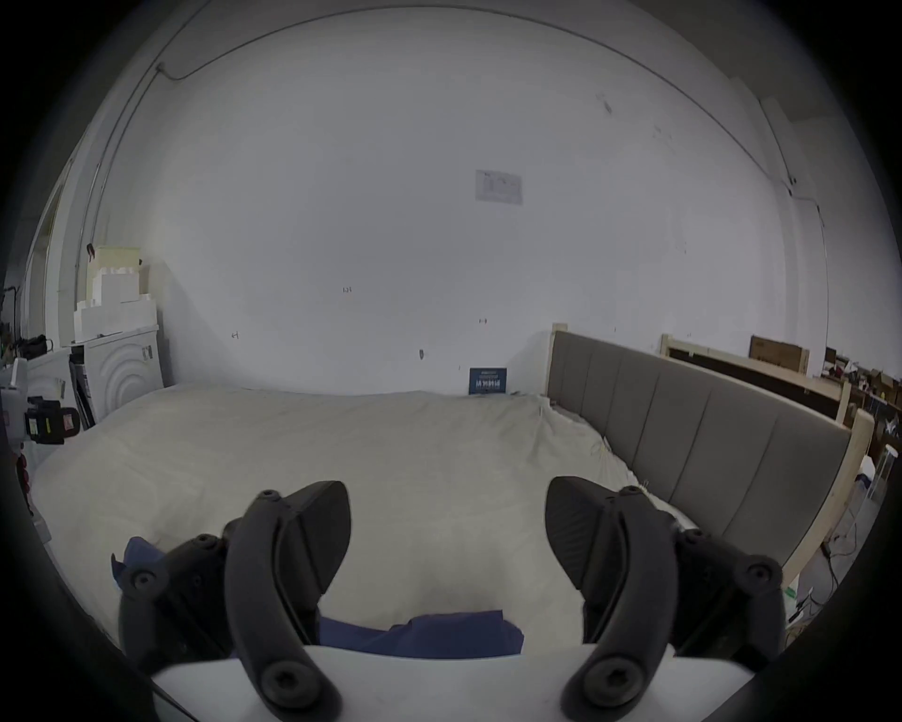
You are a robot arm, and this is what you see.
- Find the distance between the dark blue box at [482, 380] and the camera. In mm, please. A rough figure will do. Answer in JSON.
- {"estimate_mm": 1243}
